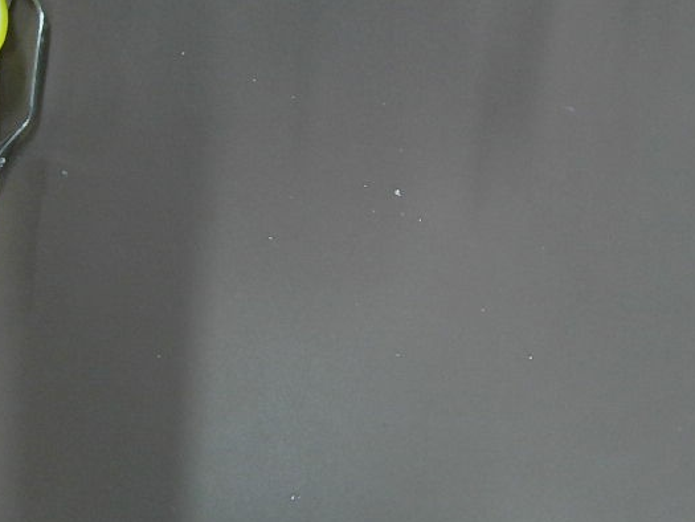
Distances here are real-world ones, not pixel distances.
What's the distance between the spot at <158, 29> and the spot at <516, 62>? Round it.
around 0.19m
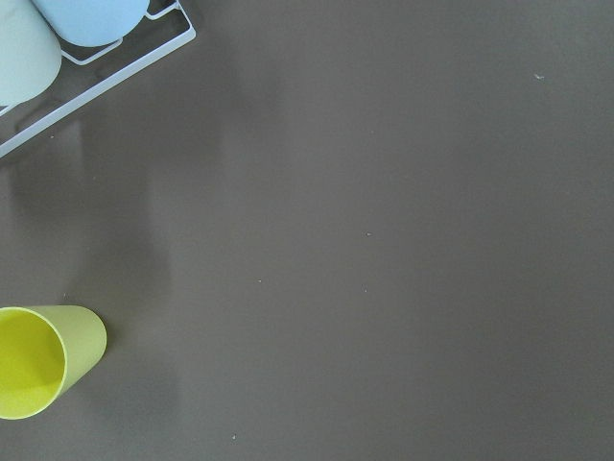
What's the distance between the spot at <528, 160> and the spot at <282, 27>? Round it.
around 0.24m
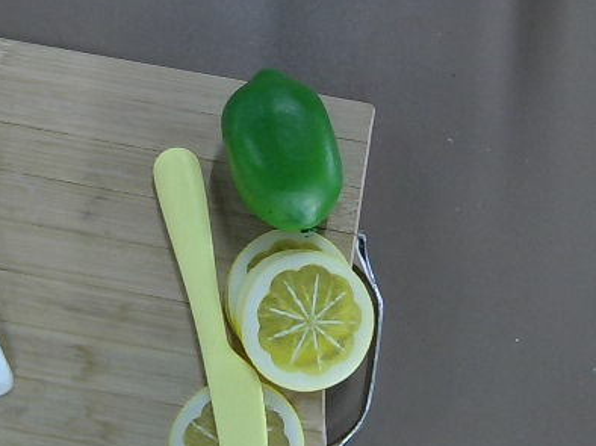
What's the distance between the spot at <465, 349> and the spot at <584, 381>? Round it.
around 0.06m
